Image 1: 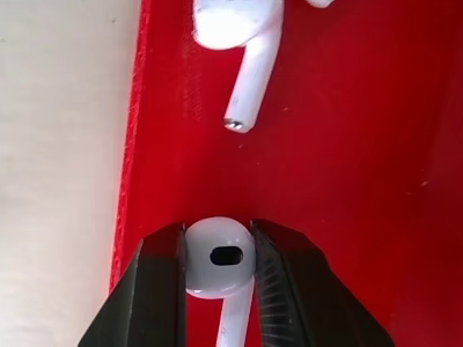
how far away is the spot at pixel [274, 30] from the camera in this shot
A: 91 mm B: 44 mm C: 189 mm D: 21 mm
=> A
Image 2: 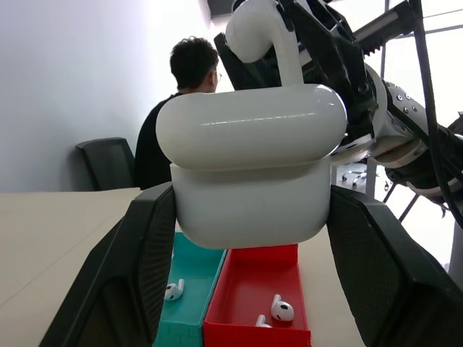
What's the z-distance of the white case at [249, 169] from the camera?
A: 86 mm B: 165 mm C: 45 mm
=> A
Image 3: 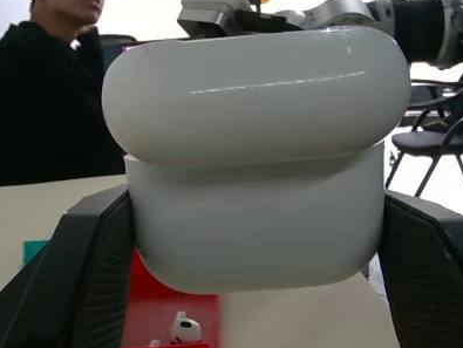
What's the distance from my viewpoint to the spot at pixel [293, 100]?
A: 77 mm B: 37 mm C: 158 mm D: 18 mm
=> A
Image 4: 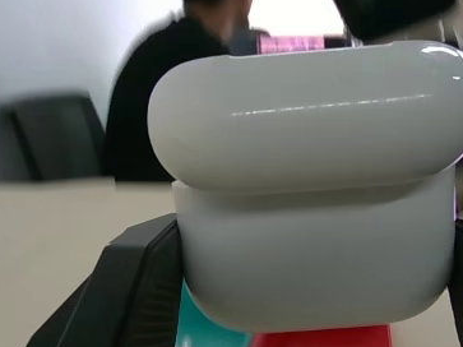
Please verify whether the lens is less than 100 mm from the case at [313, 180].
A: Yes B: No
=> A
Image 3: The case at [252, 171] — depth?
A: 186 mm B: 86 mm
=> B
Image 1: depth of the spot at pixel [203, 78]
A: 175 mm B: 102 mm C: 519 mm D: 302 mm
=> B
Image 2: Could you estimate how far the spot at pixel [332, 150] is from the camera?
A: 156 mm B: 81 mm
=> B
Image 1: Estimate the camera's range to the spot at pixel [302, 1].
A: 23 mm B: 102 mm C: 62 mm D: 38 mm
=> B
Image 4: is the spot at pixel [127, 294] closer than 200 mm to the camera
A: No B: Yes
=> B
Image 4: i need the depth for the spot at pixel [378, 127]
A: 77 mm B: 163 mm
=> A
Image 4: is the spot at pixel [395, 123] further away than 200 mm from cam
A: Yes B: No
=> B
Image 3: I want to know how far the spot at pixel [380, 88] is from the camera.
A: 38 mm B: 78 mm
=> B
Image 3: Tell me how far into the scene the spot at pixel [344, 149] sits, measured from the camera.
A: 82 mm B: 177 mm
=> A
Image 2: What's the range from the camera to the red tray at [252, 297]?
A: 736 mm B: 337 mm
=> B
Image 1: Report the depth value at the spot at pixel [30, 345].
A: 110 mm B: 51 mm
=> A
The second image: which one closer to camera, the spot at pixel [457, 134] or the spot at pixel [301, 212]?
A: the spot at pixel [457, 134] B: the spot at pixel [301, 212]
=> B
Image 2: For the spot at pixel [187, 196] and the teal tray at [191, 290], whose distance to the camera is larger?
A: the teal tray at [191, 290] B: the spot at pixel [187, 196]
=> A
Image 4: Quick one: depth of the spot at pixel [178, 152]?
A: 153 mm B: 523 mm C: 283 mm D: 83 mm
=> D
